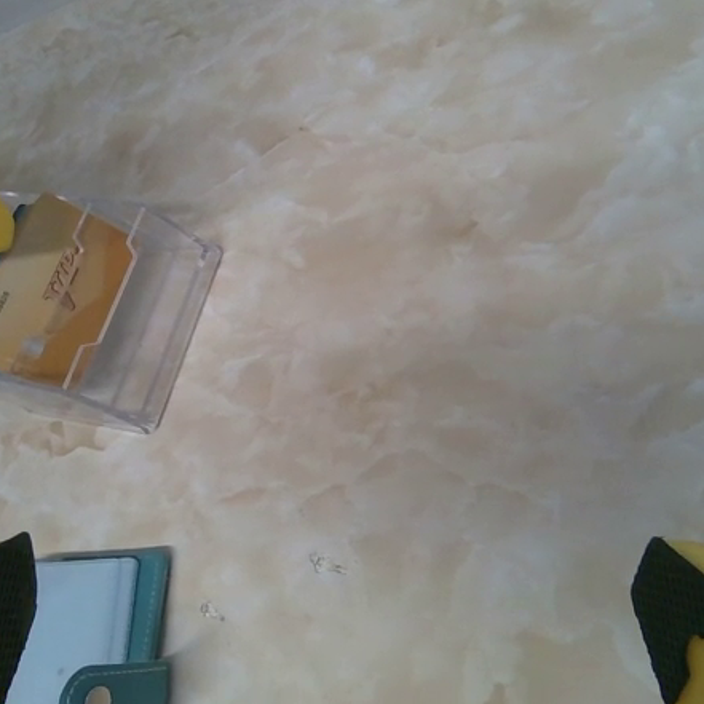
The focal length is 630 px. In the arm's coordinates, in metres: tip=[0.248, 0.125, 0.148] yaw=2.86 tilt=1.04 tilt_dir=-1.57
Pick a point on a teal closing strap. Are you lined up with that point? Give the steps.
Teal closing strap: pixel (138, 687)
Where the gripper would land if it went straight down: (512, 640)
Gap right in the picture ≈ -0.132 m
Gap up in the picture ≈ -0.012 m
Picture right, in the arm's axes = (cos(yaw), sin(yaw)) = (cos(2.86), sin(2.86)) = (-0.961, 0.278)
Picture up, in the arm's axes = (-sin(yaw), cos(yaw)) = (-0.278, -0.961)
Move = gap right × picture right + gap up × picture up = -0.132 × (-0.961, 0.278) + (-0.012) × (-0.278, -0.961) = (0.130, -0.025) m
Target = tip + move = (0.248, 0.125) + (0.130, -0.025) = (0.378, 0.100) m
Distance to move = √(0.130² + (-0.025)²) = 0.132 m
Lined up (within 0.02 m)? 0.132 ≥ 0.02, so no
